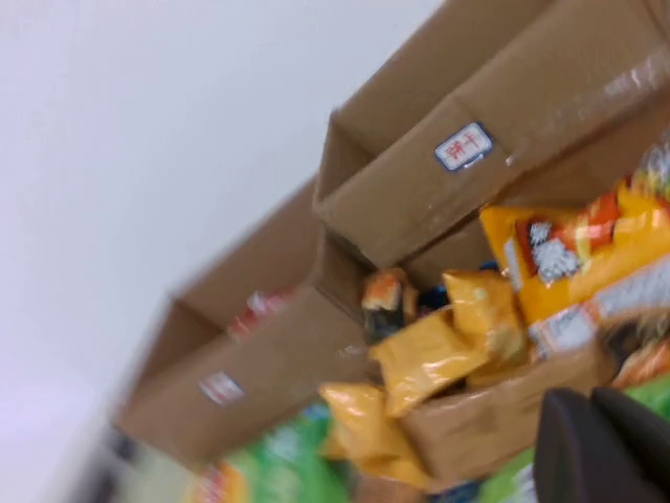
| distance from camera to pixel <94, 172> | 29.7in |
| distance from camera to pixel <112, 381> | 38.1in |
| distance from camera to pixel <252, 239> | 30.3in |
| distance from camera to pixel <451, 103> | 17.4in |
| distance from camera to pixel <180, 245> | 31.6in |
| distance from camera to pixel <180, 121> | 27.5in |
